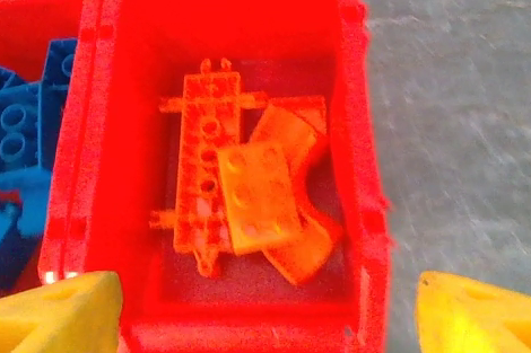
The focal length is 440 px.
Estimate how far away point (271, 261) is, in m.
0.214
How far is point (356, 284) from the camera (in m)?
0.172
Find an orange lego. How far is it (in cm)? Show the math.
Position in the image: (264, 220)
Edges: (248, 144), (268, 246)
Apparent size = √((268 - 248)² + (246 - 144)²) = 104 px
True size ≈ 4.8 cm
Depth = focal length × true size / apparent size = 440 × 4.8 / 104 = 20.3 cm
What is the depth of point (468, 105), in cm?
25.1
